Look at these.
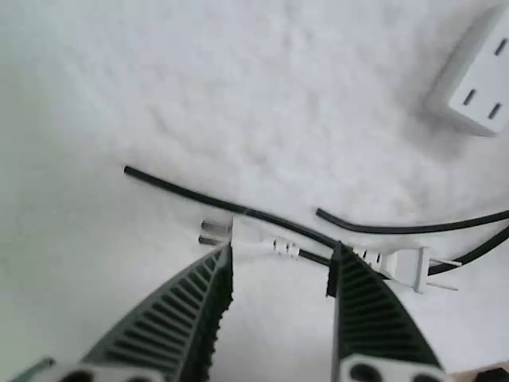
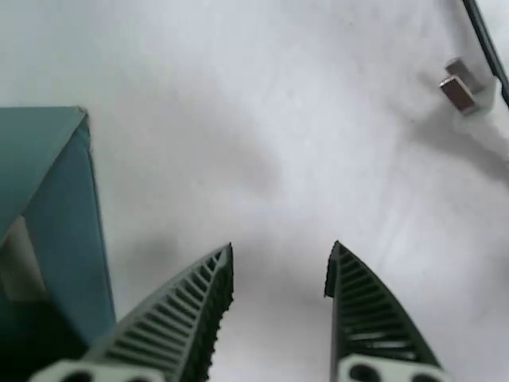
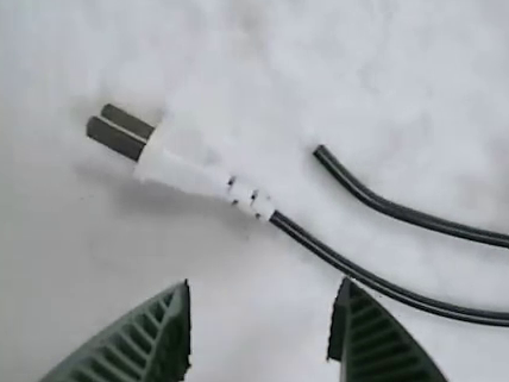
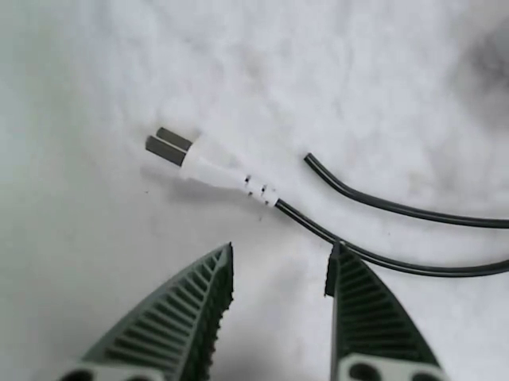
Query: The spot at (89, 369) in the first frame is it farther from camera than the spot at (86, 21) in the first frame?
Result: no
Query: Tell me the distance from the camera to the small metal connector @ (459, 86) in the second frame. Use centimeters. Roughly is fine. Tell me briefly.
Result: About 13 cm from the camera.
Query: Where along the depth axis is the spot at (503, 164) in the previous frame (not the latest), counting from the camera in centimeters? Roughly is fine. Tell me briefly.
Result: Maybe 15 cm.
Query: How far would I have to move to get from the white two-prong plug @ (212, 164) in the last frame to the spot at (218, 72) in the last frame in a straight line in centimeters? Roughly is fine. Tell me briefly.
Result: Just about 4 cm.
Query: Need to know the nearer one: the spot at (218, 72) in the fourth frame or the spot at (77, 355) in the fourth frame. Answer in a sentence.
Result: Pretty sure it's the spot at (218, 72) in the fourth frame.
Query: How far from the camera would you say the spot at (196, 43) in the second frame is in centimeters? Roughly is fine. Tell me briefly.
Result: Around 15 cm.
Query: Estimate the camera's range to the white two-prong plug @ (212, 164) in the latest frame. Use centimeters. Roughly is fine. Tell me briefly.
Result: It's roughly 13 cm from the lens.
